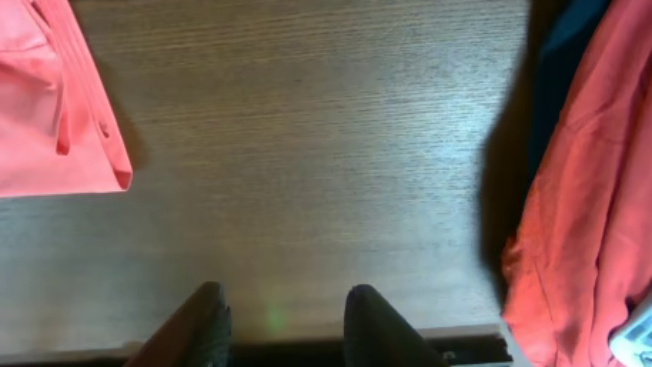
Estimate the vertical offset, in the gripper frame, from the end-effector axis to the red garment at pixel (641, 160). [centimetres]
Down 3.4cm.
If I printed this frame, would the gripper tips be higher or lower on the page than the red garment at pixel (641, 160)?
Lower.
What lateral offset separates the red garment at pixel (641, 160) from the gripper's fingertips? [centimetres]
Right 17.6cm.
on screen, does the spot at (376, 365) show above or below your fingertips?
Below.
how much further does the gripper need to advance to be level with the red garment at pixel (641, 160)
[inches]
5.2in.
